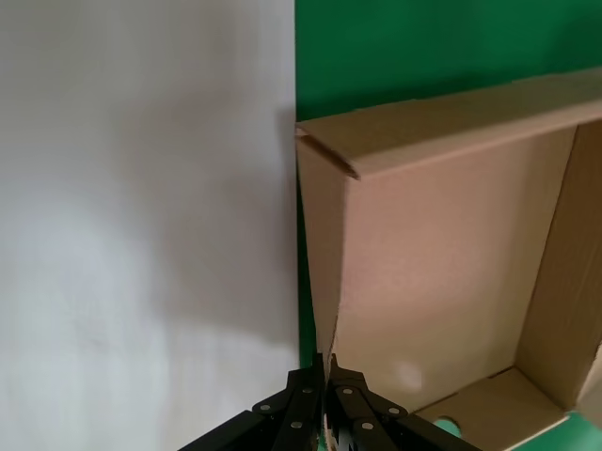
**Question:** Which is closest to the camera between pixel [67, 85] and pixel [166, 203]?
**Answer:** pixel [67, 85]

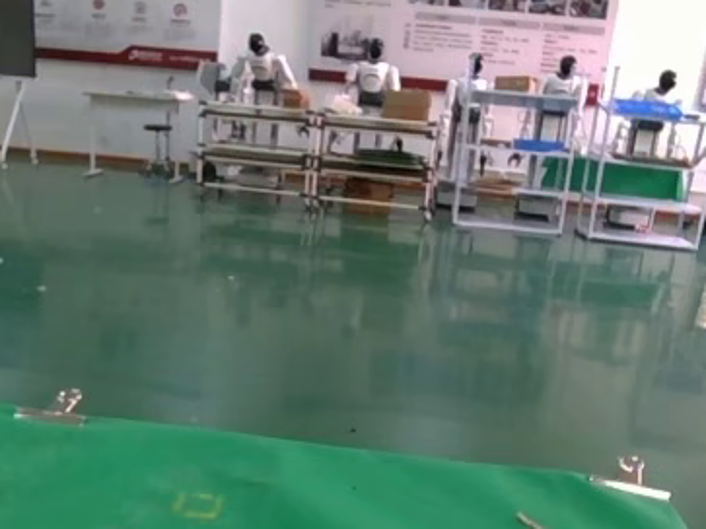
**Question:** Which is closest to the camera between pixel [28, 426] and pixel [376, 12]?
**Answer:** pixel [28, 426]

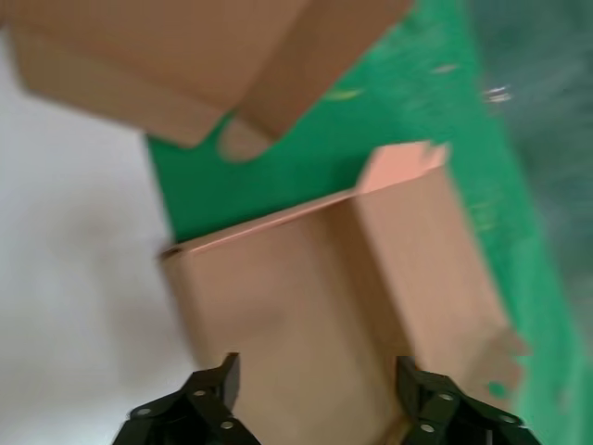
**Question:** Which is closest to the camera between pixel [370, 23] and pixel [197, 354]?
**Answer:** pixel [370, 23]

